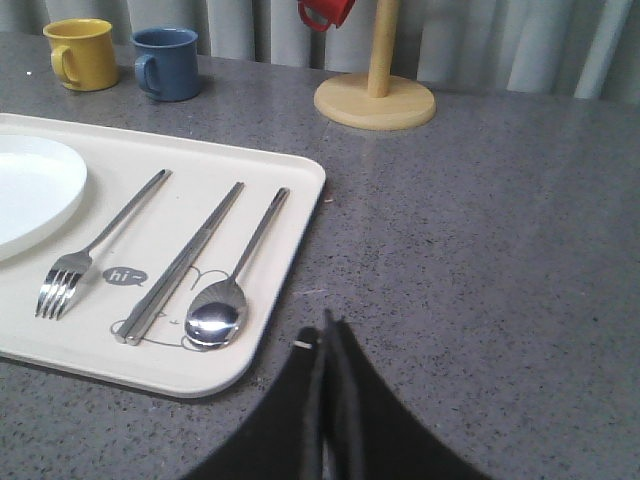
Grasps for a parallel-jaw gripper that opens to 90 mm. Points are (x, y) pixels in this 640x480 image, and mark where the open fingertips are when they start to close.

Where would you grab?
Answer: [[89, 236], [123, 242]]

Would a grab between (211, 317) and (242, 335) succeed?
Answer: No

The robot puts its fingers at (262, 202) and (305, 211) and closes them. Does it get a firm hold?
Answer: No

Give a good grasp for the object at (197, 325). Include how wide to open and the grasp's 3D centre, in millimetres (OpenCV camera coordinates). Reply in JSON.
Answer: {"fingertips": [[232, 252], [267, 260]], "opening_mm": 28, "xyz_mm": [-50, 21, 368]}

